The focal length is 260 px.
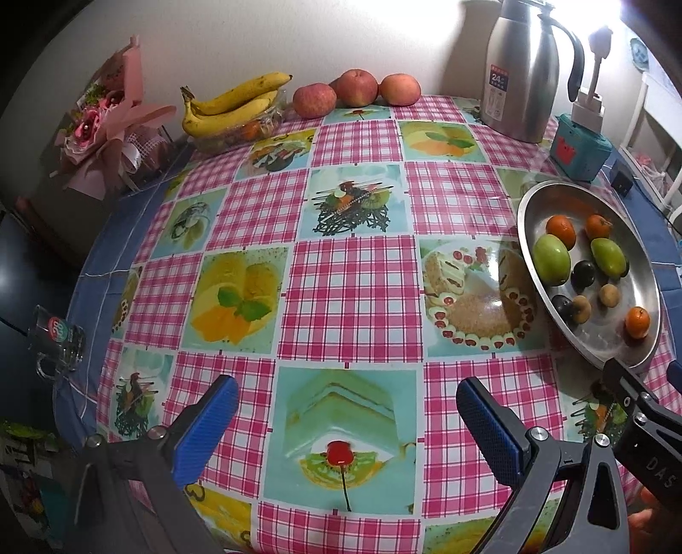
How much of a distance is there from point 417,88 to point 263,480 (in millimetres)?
570

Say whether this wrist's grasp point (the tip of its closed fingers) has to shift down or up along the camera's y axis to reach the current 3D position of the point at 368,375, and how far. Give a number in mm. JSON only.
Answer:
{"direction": "down", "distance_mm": 24}

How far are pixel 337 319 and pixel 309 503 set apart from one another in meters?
0.155

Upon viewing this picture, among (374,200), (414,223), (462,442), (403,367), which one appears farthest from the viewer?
(374,200)

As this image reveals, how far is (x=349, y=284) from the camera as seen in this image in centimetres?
23.6

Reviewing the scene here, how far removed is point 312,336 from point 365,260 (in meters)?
0.086

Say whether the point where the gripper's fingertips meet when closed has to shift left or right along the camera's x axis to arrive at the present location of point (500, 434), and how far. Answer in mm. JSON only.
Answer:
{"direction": "right", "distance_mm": 51}

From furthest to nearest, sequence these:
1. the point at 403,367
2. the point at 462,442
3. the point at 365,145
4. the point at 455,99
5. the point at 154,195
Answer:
1. the point at 154,195
2. the point at 455,99
3. the point at 365,145
4. the point at 403,367
5. the point at 462,442

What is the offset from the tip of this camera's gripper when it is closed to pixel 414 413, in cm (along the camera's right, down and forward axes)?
(5.2, 5.0, 4.9)

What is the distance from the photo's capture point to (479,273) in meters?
0.220

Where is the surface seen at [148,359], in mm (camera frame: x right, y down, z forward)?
(-230, 70, 238)

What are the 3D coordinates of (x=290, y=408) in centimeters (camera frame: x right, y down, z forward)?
(-4.5, 8.7, 19.6)

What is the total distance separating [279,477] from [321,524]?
0.050 meters

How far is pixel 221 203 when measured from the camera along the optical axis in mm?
321

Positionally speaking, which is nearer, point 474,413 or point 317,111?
point 474,413

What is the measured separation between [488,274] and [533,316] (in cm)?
5.9

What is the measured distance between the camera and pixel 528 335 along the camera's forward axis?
7.40 inches

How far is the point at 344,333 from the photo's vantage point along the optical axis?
21.8 cm

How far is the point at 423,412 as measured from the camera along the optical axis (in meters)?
0.178

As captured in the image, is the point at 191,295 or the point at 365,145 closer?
the point at 191,295

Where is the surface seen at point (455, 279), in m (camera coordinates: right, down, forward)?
(0.099, -0.019, 0.222)

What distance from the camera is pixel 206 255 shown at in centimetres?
28.3

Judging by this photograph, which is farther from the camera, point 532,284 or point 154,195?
point 154,195

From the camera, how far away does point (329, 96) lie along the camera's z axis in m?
0.351

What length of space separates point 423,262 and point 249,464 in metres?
0.235

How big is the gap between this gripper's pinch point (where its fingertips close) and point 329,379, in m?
0.079

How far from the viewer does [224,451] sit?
0.182m
